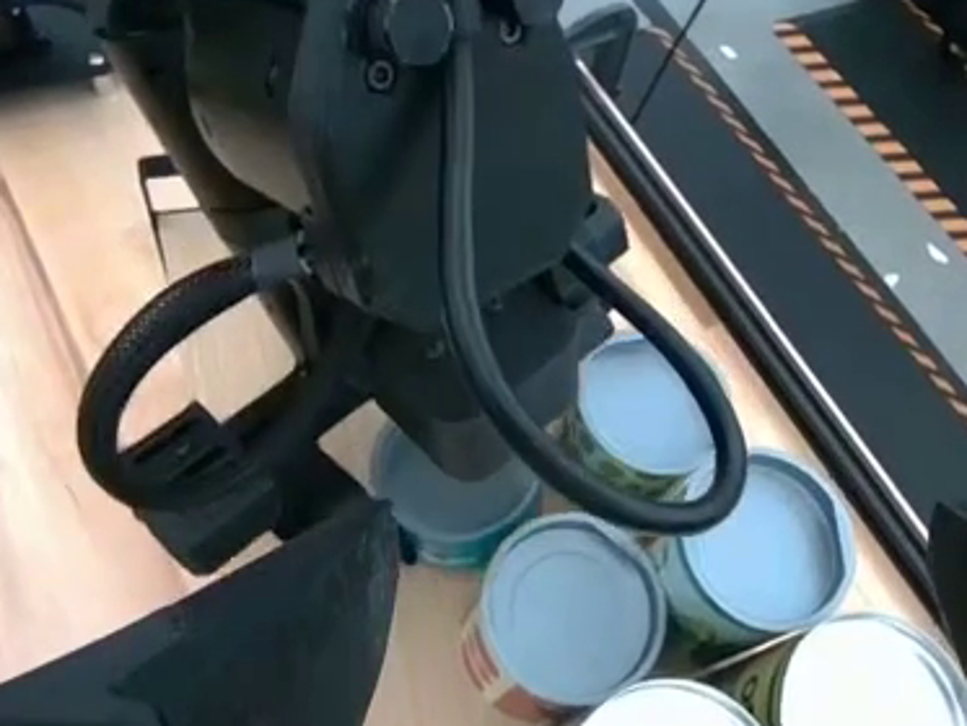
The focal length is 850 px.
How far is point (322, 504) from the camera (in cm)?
26.0
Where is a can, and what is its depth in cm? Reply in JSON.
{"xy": [566, 623], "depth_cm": 28.6}
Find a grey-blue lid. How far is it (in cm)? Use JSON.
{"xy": [773, 561], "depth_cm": 28.4}
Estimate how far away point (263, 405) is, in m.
0.26
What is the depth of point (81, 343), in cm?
48.4
